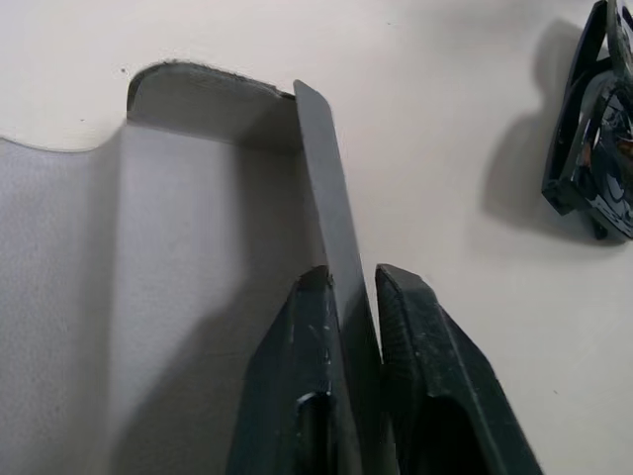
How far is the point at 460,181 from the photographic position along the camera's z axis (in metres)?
0.141

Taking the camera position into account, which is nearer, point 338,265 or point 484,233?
point 338,265

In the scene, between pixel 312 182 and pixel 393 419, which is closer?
pixel 393 419

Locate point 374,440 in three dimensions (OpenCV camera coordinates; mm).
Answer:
(11, 40, 76)

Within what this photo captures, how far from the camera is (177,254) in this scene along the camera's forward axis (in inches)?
3.99

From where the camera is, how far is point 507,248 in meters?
0.134

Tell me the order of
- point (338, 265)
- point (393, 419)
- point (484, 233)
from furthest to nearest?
point (484, 233)
point (338, 265)
point (393, 419)

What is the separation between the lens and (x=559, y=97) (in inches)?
6.91

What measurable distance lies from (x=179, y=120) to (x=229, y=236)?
4.0 cm

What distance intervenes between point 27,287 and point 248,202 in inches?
2.33

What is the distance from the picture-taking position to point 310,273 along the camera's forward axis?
96 millimetres

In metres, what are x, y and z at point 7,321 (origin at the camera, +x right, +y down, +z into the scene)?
(-0.066, 0.017, 0.082)

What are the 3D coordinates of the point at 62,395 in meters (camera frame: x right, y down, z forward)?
(-0.052, 0.032, 0.079)

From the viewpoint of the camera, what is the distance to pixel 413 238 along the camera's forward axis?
120 mm

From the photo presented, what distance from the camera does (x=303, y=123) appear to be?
0.114 m

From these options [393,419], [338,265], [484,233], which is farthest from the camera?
[484,233]

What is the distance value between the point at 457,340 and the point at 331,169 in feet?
0.208

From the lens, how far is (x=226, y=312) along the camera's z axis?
0.099 meters

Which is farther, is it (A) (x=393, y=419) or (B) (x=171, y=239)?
(B) (x=171, y=239)

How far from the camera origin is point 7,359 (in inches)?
3.09

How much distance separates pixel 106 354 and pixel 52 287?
21 mm

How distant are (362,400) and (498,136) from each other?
0.125 meters

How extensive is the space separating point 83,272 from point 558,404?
0.132 meters
